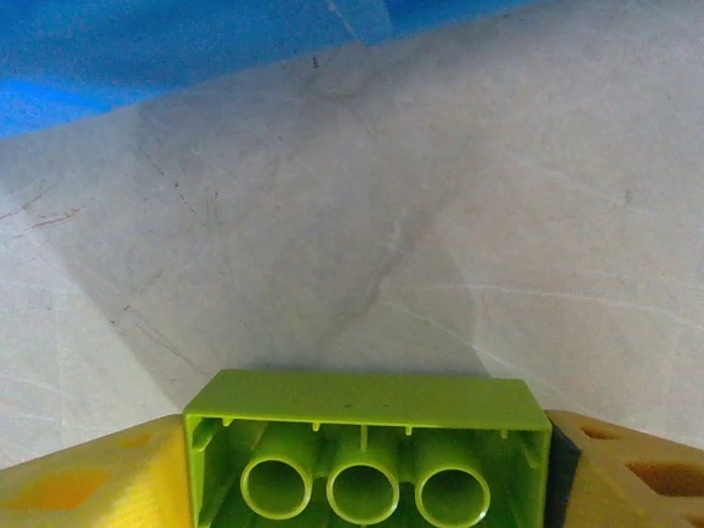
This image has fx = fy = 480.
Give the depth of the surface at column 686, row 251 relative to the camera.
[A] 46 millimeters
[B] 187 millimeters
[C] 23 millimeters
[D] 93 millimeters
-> D
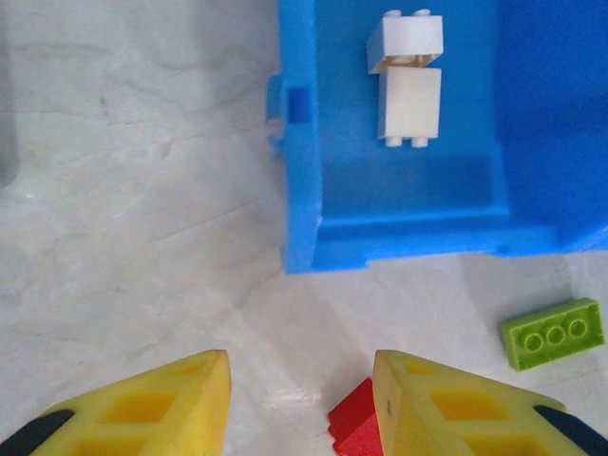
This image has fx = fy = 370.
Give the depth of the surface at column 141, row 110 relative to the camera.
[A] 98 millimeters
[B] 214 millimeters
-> B
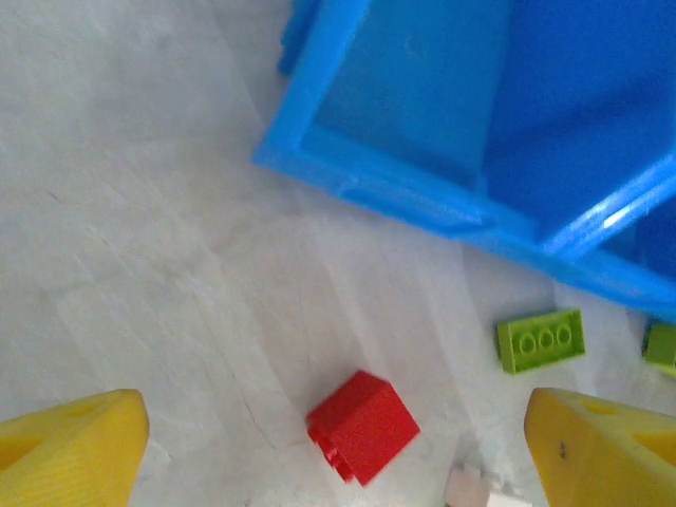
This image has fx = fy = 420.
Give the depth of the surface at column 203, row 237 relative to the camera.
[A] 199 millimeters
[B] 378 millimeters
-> A
